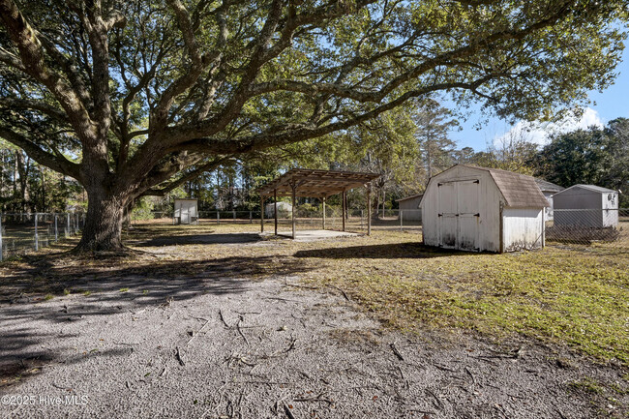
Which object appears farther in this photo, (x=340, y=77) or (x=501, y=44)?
(x=340, y=77)

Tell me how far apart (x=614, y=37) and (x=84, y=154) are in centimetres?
1373

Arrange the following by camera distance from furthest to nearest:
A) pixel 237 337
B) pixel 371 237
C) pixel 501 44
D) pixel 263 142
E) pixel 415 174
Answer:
pixel 415 174, pixel 371 237, pixel 263 142, pixel 501 44, pixel 237 337

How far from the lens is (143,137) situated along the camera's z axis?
78.8 ft

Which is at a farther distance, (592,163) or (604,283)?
(592,163)

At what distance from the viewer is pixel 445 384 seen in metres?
2.52

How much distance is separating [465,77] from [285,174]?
7.99 metres

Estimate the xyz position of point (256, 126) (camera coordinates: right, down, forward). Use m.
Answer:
(-2.66, -3.84, 14.45)

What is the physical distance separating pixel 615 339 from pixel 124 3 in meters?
14.9

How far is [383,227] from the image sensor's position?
23641 millimetres

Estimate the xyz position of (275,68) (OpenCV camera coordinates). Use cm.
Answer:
(-130, -469, 1038)

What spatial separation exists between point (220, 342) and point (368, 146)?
34.4 feet

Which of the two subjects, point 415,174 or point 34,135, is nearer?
point 34,135

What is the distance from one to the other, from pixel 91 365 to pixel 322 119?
991 centimetres

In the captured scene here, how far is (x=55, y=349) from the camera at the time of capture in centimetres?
316

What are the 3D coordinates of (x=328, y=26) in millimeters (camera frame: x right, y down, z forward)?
(445, -5799, 9914)

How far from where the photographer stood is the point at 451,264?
324 inches

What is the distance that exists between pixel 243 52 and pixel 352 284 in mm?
6825

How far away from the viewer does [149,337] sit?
3.50 meters

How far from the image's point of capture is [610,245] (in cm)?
1187

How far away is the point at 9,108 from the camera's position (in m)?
10.5

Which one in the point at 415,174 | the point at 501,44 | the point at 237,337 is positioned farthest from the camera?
the point at 415,174

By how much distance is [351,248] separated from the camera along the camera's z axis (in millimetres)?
11844
